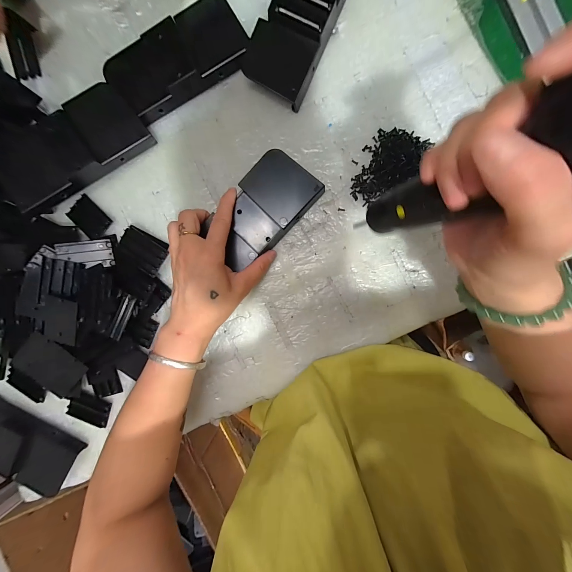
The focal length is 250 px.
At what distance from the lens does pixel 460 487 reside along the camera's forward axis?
0.141 meters

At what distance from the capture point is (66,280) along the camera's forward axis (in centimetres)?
28.6

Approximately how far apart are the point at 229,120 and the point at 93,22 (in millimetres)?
208

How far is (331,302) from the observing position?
297mm

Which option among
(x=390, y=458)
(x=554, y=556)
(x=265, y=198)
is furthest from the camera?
(x=265, y=198)

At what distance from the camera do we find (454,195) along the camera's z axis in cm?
13.1

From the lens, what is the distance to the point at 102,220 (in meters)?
0.309

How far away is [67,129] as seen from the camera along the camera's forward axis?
0.274m

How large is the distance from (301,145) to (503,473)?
0.320 meters

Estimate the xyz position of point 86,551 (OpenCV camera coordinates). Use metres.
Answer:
(-0.166, 0.221, 0.211)

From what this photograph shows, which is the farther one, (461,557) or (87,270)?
(87,270)

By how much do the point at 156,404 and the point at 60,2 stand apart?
19.05 inches

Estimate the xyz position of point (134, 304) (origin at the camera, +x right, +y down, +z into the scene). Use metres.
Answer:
(-0.178, 0.022, 0.297)

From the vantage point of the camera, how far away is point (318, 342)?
0.985ft

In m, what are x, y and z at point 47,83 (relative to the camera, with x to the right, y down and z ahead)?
(-0.294, -0.249, 0.313)

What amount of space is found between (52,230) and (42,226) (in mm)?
10

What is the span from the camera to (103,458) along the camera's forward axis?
236mm

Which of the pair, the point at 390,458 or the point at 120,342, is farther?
the point at 120,342

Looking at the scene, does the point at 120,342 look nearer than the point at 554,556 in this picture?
No

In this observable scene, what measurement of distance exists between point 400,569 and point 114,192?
41.3cm

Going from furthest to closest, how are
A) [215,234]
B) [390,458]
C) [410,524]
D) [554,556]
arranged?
1. [215,234]
2. [390,458]
3. [410,524]
4. [554,556]

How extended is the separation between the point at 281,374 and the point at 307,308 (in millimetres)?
86

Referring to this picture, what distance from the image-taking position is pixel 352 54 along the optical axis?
0.917 feet
